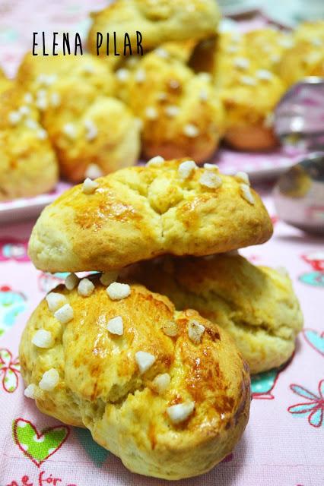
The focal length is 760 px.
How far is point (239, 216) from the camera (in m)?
0.26
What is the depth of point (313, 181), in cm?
38.3
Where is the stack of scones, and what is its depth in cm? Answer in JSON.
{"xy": [157, 313], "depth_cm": 25.2}
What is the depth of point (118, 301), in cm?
25.3
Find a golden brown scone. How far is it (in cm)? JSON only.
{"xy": [147, 219], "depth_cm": 25.8}
